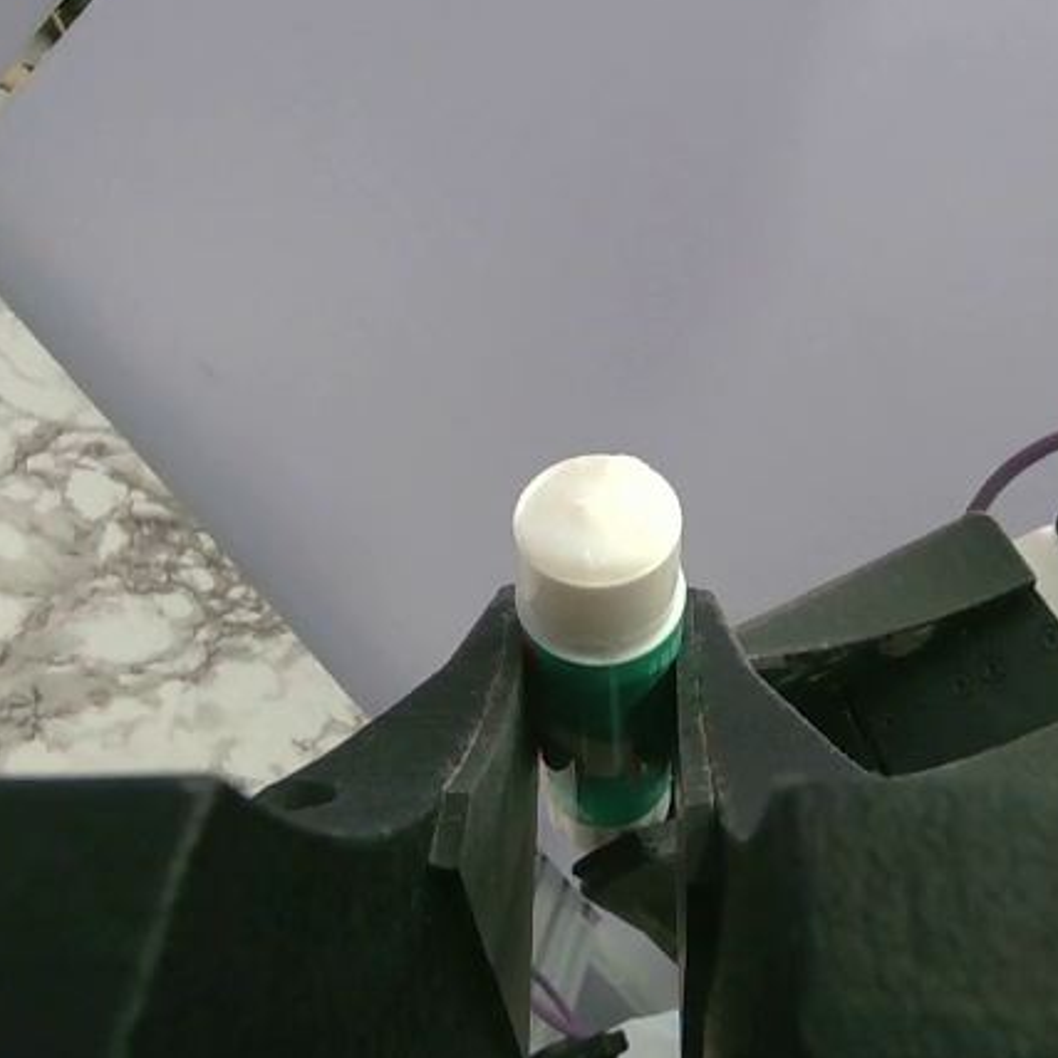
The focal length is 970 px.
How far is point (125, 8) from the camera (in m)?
0.74
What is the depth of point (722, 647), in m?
0.12
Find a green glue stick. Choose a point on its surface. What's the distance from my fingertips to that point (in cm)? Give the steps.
Where the fingertips would meet: at (613, 611), depth: about 14.9 cm
Green glue stick: at (595, 524), depth: about 10.5 cm
Forward = object depth - fingertip depth = 10.5 - 14.9 = -4.4 cm
Right of the fingertips: about 0.0 cm
Down from the fingertips: about -1.5 cm
Distance = sqrt(forward^2 + right^2 + down^2) = sqrt((-4.4)^2 + 0.0^2 + (-1.5)^2) = 4.6 cm
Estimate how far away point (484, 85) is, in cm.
71.4
